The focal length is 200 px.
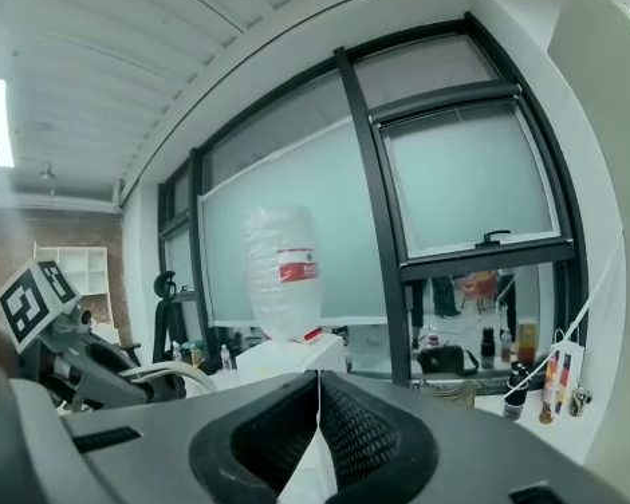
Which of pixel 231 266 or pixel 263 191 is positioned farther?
pixel 231 266

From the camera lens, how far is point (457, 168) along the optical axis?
0.853 m

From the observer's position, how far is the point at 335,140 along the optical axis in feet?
3.868

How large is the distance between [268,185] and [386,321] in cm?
118.7

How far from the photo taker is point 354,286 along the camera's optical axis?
3.581 ft

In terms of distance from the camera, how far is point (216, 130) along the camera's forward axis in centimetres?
177.9

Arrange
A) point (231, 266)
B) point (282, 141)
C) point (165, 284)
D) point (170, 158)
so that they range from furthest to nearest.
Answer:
point (170, 158)
point (231, 266)
point (282, 141)
point (165, 284)

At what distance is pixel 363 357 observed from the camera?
1164 mm

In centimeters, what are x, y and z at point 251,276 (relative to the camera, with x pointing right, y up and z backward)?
(-20.6, -7.8, -63.2)

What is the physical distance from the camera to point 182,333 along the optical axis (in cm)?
223.7

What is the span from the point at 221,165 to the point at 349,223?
1433 mm

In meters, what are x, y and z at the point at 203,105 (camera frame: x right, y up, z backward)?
(-0.959, 1.284, -1.435)

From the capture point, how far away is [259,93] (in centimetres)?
144.8

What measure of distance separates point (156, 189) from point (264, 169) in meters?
2.038

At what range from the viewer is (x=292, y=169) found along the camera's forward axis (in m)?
1.327

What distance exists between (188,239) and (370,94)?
2098 millimetres

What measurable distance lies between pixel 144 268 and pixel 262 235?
241.8 cm

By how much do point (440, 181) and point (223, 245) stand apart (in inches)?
64.34

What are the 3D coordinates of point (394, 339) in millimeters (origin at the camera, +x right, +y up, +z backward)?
(386, -420, -881)

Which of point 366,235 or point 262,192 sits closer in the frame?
point 366,235

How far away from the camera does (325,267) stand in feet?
3.873

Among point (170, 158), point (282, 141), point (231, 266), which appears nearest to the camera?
point (282, 141)

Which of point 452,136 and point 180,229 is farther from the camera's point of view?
point 180,229
